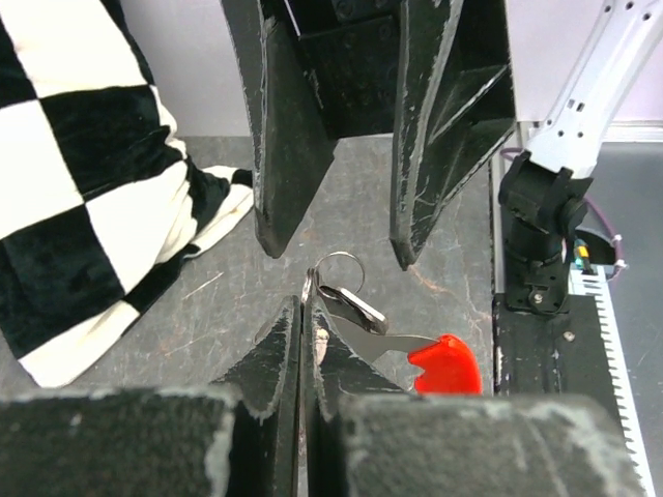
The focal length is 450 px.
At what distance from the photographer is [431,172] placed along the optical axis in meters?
0.145

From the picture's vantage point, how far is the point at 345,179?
2.486ft

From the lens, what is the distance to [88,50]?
549mm

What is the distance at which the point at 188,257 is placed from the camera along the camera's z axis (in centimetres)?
66.4

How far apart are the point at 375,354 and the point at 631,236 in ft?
1.930

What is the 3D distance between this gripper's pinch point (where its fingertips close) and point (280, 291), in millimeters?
469

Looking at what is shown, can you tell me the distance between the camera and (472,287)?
0.581 metres

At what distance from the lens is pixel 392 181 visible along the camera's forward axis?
136 mm

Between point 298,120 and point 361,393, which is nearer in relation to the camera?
point 361,393

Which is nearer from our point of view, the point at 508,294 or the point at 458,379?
the point at 458,379

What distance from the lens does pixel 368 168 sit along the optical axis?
0.771 metres

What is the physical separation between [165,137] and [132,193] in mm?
98

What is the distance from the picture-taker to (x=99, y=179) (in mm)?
558

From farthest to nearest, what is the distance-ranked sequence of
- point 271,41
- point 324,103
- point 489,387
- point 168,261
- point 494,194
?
point 494,194
point 168,261
point 489,387
point 324,103
point 271,41

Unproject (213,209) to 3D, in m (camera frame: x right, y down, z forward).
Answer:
(-0.189, -0.062, 0.708)

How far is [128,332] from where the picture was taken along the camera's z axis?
1.943ft

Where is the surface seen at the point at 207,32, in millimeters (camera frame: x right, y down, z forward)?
(-220, -383, 780)

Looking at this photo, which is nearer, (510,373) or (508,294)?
(510,373)

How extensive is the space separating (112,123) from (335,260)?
13.65 inches

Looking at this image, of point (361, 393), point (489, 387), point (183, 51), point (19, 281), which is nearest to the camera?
point (361, 393)

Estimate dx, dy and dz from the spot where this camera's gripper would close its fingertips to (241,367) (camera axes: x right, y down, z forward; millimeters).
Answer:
(-9, 5, -59)

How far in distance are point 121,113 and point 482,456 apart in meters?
0.641

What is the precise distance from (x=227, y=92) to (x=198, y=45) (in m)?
0.099

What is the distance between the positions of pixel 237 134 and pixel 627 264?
2.347 ft

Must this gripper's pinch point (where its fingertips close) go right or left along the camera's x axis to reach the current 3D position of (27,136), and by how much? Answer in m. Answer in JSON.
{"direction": "left", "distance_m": 0.352}

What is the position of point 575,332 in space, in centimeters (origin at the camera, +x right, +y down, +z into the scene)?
(27.5, 9.5, 51.7)

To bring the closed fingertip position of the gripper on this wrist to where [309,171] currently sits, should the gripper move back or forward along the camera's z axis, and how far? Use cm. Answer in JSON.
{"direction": "forward", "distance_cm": 3.5}
